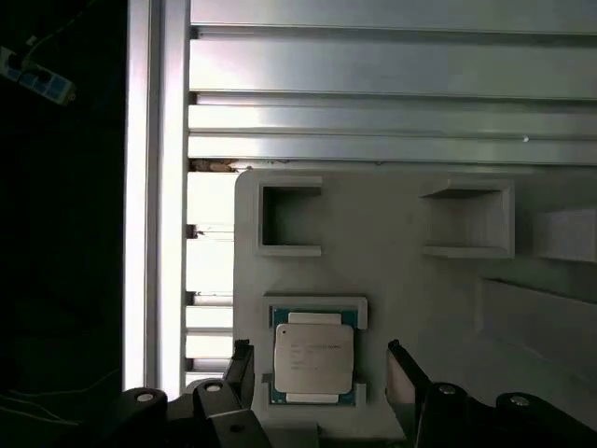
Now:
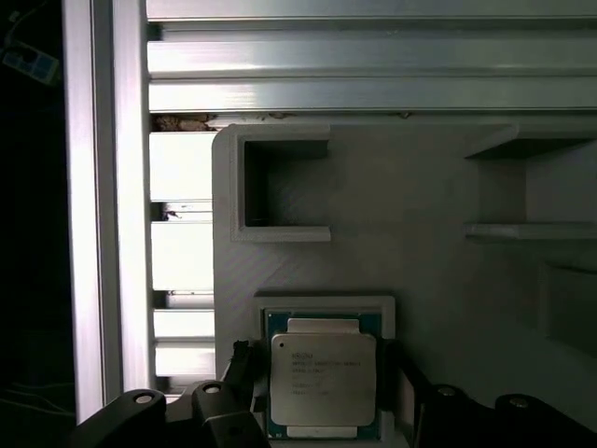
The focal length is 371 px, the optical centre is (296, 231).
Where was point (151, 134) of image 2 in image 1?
[189, 174]
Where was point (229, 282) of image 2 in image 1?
[245, 285]
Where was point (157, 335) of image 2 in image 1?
[187, 326]
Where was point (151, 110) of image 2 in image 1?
[189, 156]
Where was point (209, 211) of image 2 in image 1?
[229, 232]
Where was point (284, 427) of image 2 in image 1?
[285, 393]
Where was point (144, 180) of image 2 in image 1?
[182, 208]
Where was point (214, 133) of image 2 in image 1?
[236, 174]
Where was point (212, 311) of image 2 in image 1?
[230, 307]
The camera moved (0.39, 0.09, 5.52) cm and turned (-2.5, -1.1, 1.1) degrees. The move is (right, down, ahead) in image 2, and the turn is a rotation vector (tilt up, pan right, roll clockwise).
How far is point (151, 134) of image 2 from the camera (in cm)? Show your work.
Same point in image 1: (189, 174)
Lens distortion: small
With the camera's turn undone = (189, 174) rotated by (2.5, 1.1, -1.1) degrees = (195, 160)
Parallax in x = 195 - 151 = 44 px
Pixels from centre = 195 - 296 = -101 px
Depth = (focal length * move right - pixels from centre * move ahead) / parallax = (371 * 0.39 - (-101) * 5.52) / 44 = (144.69 - (-557.52)) / 44 = 702.21 / 44 = 16.0 cm
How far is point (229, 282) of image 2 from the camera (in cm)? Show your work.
Same point in image 1: (245, 285)
Lens distortion: small
With the camera's turn undone = (245, 285) rotated by (2.5, 1.1, -1.1) degrees = (253, 269)
Parallax in x = 253 - 229 = 24 px
Pixels from centre = 253 - 296 = -43 px
Depth = (focal length * move right - pixels from centre * move ahead) / parallax = (371 * 0.39 - (-43) * 5.52) / 24 = (144.69 - (-237.36)) / 24 = 382.05 / 24 = 15.9 cm
